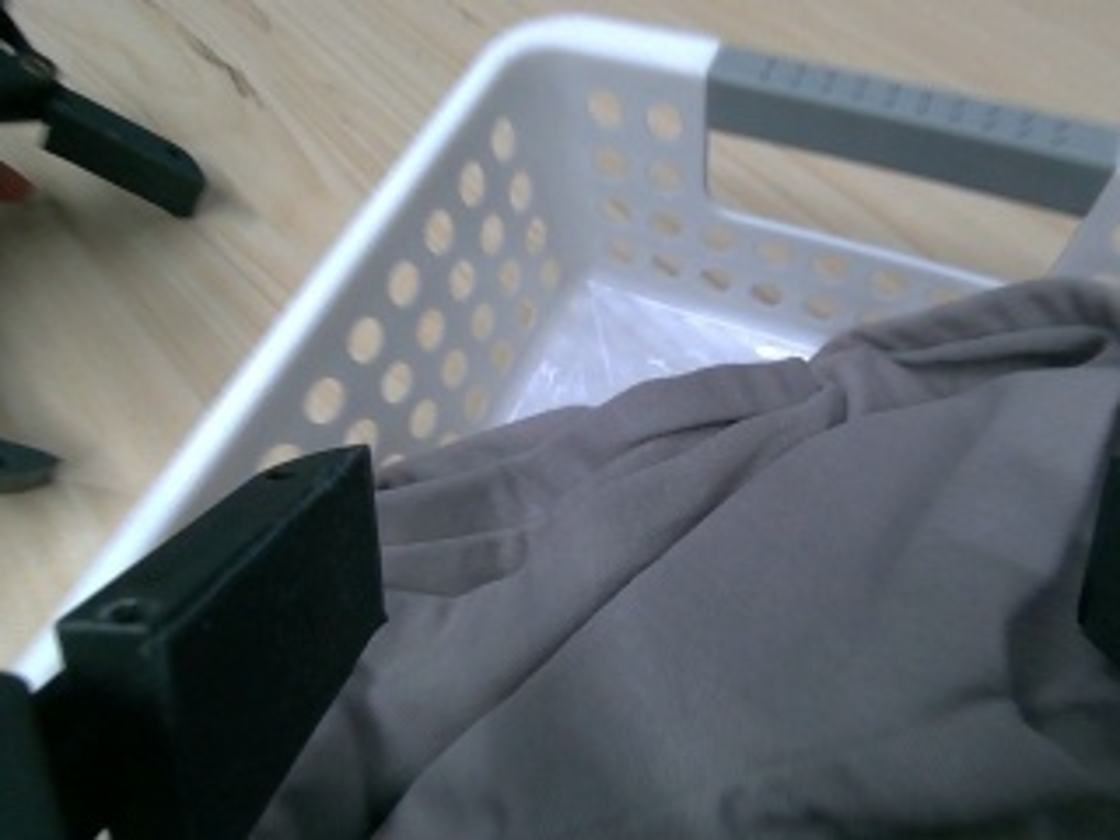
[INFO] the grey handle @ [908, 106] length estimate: 3.1 in.
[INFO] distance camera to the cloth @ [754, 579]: 5.7 in.
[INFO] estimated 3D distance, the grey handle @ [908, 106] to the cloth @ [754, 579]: 3.8 in.
